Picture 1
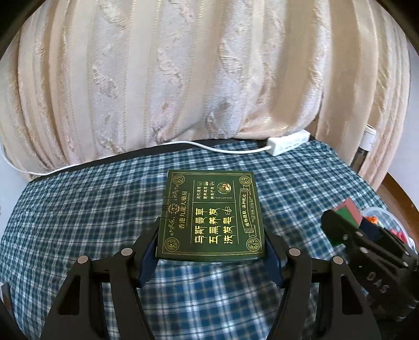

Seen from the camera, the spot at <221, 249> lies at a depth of 86mm.
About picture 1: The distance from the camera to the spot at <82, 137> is 357mm.
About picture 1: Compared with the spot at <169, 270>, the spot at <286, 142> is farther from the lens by 213mm.
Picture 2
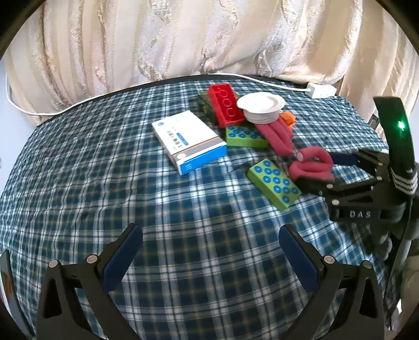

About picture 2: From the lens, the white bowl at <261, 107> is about 191mm away.
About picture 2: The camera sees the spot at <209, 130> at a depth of 204mm.
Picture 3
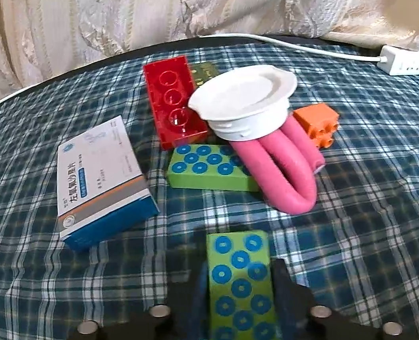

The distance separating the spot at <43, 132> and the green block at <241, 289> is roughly 278mm.
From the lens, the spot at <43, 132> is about 243mm away.
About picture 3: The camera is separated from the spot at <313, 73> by 275mm.
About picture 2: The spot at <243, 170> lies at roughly 192mm from the camera.
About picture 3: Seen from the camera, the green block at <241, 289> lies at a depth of 101mm.
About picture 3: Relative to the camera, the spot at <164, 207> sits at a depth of 156mm.
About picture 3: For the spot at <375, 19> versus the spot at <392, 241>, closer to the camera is the spot at <392, 241>.
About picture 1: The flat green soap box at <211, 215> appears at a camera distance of 99mm.
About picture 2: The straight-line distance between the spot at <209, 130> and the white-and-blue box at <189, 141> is 33mm.
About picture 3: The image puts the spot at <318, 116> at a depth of 161mm.
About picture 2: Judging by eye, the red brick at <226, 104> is 216mm from the camera.
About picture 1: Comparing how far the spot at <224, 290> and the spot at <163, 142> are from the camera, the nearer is the spot at <224, 290>.
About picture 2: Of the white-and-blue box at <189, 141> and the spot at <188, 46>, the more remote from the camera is the spot at <188, 46>.
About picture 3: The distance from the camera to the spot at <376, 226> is 131mm.
